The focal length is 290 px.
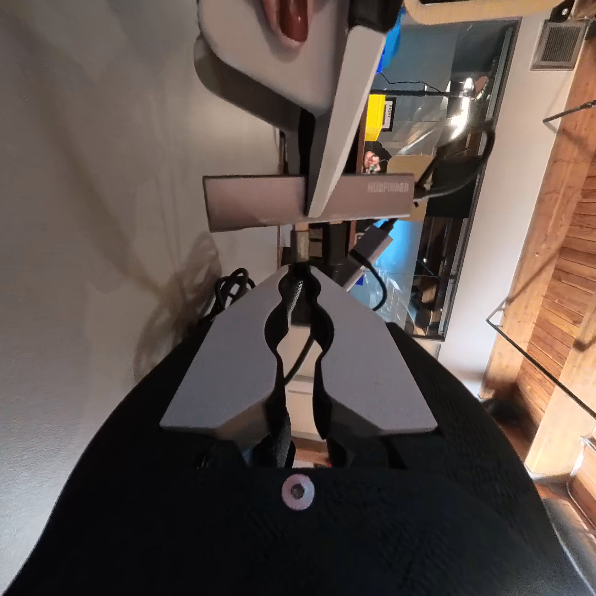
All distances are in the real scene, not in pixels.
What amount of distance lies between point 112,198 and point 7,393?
0.086 m

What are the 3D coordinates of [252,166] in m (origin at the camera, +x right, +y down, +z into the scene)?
(-0.051, -0.149, 0.322)

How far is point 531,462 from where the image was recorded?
308.6 centimetres

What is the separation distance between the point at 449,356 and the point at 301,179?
15.522ft

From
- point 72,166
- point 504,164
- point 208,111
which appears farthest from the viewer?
point 504,164

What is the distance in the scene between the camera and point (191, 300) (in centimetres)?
21.4

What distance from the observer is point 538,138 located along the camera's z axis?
313.1 centimetres

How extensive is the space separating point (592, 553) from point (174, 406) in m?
3.334

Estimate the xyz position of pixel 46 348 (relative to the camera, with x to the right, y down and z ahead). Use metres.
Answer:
(-0.095, 0.019, 0.110)

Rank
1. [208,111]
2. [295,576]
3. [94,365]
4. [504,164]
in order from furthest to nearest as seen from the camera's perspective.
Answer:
[504,164]
[208,111]
[94,365]
[295,576]

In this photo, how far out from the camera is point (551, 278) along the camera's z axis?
3496 mm

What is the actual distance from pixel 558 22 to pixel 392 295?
10.658ft

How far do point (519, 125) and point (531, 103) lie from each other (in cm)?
21.2

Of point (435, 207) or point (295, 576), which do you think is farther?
point (435, 207)

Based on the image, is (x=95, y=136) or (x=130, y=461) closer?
(x=130, y=461)

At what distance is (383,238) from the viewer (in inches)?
6.32

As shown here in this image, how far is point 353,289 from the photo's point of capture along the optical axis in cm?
412.2

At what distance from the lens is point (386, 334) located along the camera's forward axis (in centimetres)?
9.1

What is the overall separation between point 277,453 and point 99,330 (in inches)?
4.51

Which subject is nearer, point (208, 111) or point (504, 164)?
point (208, 111)

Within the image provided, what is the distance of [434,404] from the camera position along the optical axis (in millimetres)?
70

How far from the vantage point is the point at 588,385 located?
2.664 m

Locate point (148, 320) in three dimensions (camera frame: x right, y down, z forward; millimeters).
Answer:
(-86, 13, 167)
